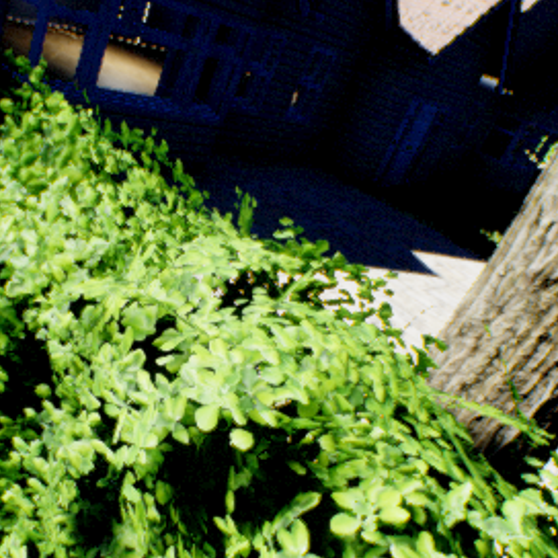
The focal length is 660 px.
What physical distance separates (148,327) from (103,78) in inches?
643

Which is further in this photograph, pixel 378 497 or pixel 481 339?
pixel 481 339

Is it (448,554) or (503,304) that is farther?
(503,304)

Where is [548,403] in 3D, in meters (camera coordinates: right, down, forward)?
(0.93, 0.45, 2.45)

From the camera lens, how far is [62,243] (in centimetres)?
217

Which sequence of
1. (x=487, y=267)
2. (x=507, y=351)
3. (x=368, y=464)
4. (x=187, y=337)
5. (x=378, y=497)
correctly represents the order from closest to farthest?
(x=378, y=497) → (x=368, y=464) → (x=187, y=337) → (x=507, y=351) → (x=487, y=267)

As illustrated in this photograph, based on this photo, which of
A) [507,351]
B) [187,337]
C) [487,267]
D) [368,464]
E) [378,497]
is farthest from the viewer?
[487,267]

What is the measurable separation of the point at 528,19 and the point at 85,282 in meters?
23.8

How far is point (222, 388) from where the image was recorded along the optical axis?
1581 mm

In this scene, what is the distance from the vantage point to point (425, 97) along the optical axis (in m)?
17.8

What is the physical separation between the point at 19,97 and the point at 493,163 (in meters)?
23.6

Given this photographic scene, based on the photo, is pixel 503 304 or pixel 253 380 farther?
pixel 503 304

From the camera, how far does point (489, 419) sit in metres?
2.50

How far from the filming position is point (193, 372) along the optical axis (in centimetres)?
161

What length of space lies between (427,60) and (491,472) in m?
14.2

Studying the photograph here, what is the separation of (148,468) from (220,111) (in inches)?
422

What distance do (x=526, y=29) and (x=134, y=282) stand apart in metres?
24.1

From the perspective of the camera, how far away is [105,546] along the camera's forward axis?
2.29 meters

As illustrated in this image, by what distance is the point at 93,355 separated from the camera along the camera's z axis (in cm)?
202

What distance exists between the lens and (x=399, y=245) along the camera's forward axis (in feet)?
43.7

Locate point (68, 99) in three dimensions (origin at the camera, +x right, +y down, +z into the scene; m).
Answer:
(-3.01, -2.50, 9.23)

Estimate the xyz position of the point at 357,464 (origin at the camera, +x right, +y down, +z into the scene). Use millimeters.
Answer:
(197, 491, 1720)

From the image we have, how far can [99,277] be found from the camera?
84.6 inches
